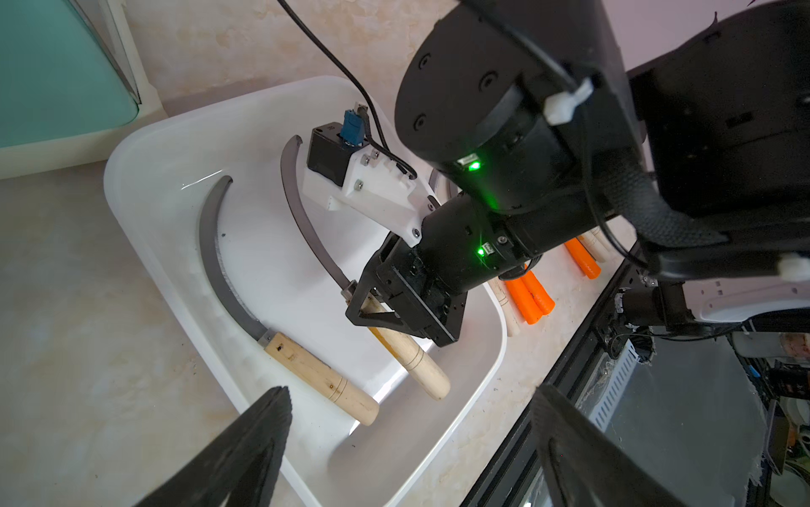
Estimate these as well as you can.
Input: How far laterally do the gripper fingers have to travel to be aligned with the held sickle at pixel <421, 364>?
Output: Right by 12 mm.
Input: What's the along-axis gap between the gripper tips and the held sickle at pixel <421, 364>?
Output: 119 mm.
